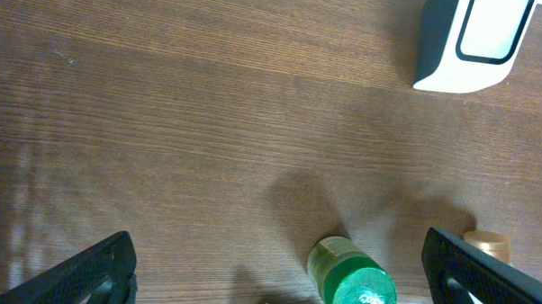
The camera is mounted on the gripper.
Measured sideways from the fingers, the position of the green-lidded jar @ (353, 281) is 6.7 centimeters to the right.
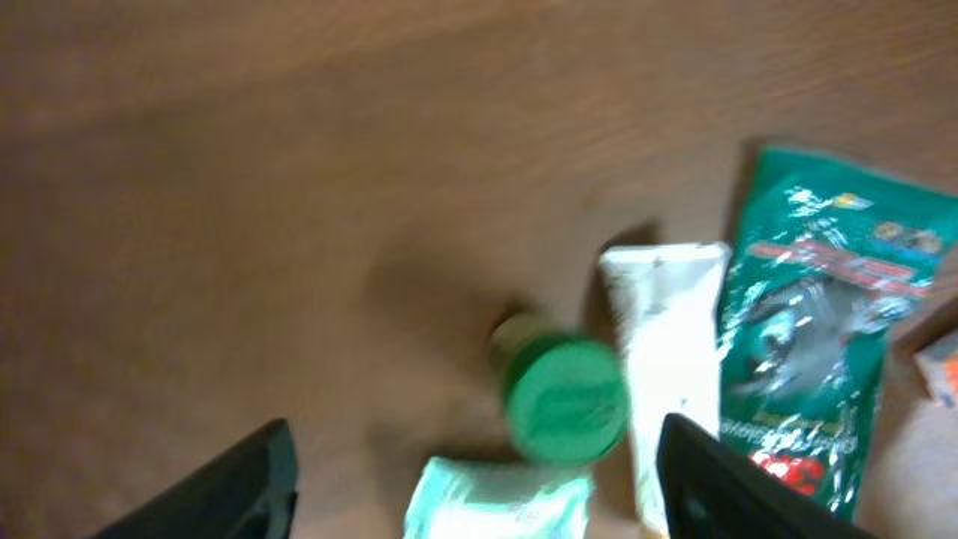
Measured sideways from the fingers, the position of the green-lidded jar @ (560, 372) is 4.1 centimeters to the right.
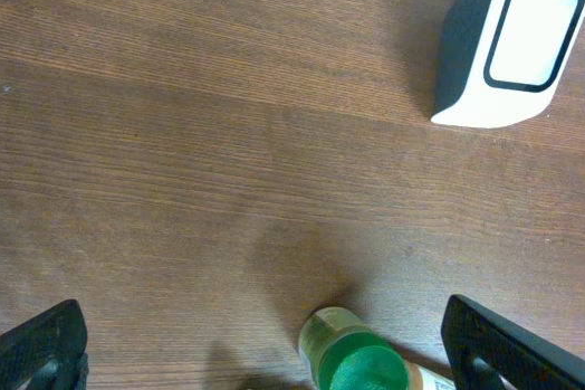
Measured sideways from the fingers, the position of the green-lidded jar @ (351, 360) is 6.3 centimeters to the right.
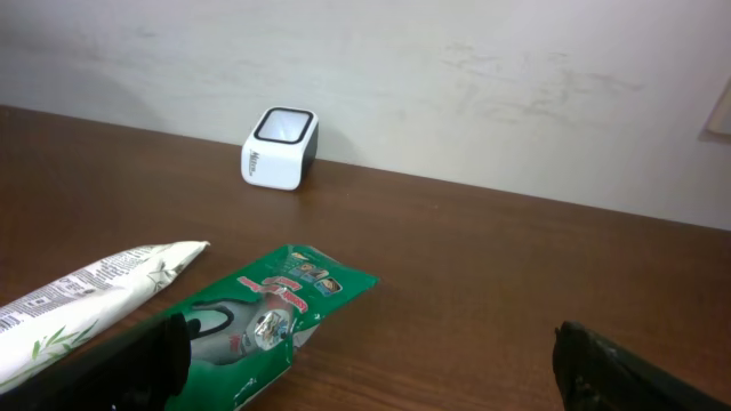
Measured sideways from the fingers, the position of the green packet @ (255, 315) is 8.5 centimeters to the left.
